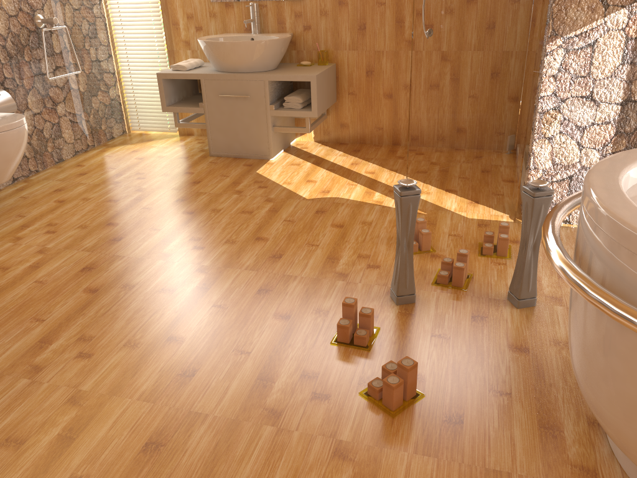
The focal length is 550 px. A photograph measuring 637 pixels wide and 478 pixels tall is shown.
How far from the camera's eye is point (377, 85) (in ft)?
12.7

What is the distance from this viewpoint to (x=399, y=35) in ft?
12.1

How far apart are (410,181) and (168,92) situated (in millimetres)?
2492

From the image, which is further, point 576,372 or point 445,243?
point 445,243

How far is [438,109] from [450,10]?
536mm

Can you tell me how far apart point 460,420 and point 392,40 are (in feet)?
9.35

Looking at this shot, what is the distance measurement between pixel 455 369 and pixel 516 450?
35cm

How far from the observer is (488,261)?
2.39 meters

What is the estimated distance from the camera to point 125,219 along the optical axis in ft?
9.62

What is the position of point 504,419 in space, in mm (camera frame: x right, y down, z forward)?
(523, 505, 1548)

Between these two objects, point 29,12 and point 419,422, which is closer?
point 419,422

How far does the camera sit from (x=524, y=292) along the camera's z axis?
2.02 metres

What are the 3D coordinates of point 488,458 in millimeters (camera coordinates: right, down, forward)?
(440, 567, 1426)

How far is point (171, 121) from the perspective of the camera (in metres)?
4.44

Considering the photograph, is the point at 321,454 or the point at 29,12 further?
the point at 29,12

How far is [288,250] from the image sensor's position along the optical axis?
2.54 metres

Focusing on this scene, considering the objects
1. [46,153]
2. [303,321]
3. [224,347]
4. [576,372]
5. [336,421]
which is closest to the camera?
[576,372]

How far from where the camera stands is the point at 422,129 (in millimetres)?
3215

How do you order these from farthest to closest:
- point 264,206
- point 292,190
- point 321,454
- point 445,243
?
point 292,190 > point 264,206 > point 445,243 > point 321,454

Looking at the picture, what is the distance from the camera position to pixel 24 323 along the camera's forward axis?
2063 millimetres

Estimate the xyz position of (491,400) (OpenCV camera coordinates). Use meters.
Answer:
(0.51, 0.47, 1.62)

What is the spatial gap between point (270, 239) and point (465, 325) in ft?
3.51

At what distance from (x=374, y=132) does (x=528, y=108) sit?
163 cm
